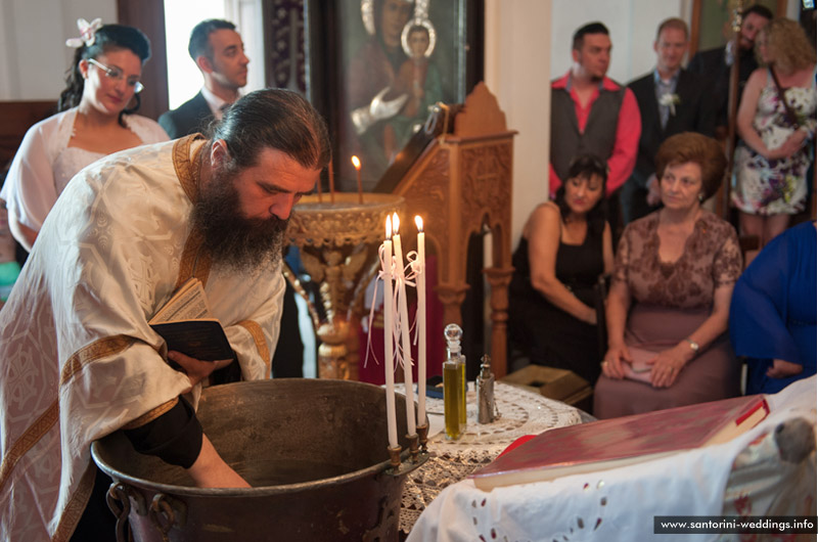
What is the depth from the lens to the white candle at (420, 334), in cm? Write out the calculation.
Edges: (420, 216), (423, 427)
Real span parallel to the image plane ≈ 33.0 cm
Apparent span = sqrt((423 - 420)^2 + (427 - 216)^2) = 211 px
Focal length ≈ 850 px
Depth = focal length * real span / apparent span = 850 * 33.0 / 211 = 132.9 cm
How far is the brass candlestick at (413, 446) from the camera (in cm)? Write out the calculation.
Edges: (411, 434), (415, 463)
Real span parallel to the image plane ≈ 4.5 cm
Apparent span = sqrt((415 - 411)^2 + (463 - 434)^2) = 29 px
Depth = focal length * real span / apparent span = 850 * 4.5 / 29 = 131.9 cm
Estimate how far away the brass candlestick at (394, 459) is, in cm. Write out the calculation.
Edges: (394, 446), (395, 474)
Real span parallel to the image plane ≈ 4.2 cm
Apparent span = sqrt((395 - 394)^2 + (474 - 446)^2) = 28 px
Depth = focal length * real span / apparent span = 850 * 4.2 / 28 = 127.5 cm
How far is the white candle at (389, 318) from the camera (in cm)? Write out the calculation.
Edges: (385, 222), (392, 450)
Real span parallel to the image plane ≈ 34.1 cm
Apparent span = sqrt((392 - 385)^2 + (450 - 222)^2) = 228 px
Depth = focal length * real span / apparent span = 850 * 34.1 / 228 = 127.1 cm
